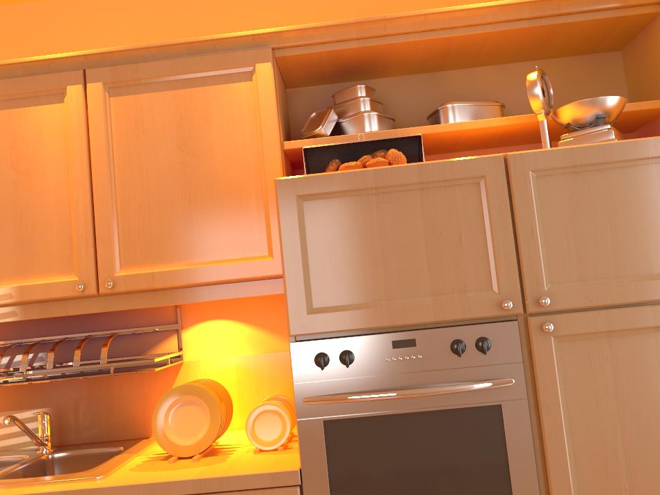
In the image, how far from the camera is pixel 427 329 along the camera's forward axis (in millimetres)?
1557

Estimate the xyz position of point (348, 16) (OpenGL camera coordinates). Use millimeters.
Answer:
(66, 845, -2252)

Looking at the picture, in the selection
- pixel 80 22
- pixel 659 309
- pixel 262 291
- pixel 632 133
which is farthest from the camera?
pixel 80 22

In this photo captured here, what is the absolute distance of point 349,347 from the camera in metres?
1.56

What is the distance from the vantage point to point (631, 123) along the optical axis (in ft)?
6.61

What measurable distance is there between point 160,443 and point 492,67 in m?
1.67

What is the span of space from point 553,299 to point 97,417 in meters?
1.58

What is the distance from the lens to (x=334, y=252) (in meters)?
1.59

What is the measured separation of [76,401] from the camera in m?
2.18

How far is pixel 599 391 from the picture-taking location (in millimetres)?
1518

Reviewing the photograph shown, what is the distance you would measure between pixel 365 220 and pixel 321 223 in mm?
113

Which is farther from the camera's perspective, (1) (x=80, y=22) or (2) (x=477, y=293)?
(1) (x=80, y=22)

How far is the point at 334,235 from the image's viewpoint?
1.59m

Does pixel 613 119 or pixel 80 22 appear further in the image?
pixel 80 22

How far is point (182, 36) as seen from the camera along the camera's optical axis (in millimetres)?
2282

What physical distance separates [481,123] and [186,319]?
1.20 metres

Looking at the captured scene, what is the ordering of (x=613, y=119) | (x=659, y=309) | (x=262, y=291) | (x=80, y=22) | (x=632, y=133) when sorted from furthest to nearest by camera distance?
(x=80, y=22) → (x=632, y=133) → (x=262, y=291) → (x=613, y=119) → (x=659, y=309)

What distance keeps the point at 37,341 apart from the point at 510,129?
1.74 metres

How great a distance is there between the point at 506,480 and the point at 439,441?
186mm

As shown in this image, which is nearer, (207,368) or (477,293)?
(477,293)

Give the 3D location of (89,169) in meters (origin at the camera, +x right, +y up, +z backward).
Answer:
(-0.75, 0.24, -1.92)

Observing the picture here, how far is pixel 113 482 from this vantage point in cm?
159

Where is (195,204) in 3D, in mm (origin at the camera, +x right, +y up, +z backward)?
(-411, 133, -1892)
